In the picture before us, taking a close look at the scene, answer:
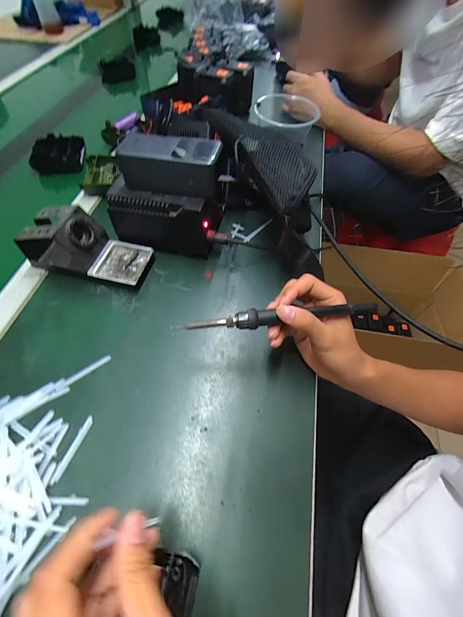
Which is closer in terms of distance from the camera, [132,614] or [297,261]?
[132,614]

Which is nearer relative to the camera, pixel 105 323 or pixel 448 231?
pixel 105 323

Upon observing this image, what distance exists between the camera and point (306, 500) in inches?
11.09

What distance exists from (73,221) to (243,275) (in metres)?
0.238

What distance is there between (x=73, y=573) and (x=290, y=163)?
0.427m

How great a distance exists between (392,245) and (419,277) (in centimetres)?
18.8

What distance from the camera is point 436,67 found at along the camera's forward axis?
68.4cm

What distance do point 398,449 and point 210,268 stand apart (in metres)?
0.385

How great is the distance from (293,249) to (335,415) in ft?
0.867

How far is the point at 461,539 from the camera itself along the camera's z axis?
0.951ft

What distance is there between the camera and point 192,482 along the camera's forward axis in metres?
0.278

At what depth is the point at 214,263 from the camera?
0.433 metres

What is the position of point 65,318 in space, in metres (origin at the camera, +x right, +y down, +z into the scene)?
(-0.219, 0.014, 0.375)

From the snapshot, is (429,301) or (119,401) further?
(429,301)

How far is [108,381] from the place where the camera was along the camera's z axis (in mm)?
331

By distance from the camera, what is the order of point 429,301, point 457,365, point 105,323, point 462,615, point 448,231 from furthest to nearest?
point 429,301 → point 448,231 → point 457,365 → point 105,323 → point 462,615

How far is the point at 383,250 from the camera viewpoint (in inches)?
36.56

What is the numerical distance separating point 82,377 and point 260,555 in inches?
10.12

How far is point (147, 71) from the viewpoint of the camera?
3.753ft

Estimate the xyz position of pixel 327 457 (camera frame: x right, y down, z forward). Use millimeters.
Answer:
(140, 219, 414)

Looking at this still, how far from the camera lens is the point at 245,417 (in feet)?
1.034

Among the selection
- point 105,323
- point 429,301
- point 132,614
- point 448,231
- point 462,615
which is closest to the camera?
point 132,614

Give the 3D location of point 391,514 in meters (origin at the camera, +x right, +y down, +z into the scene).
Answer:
(0.193, 0.248, 0.341)
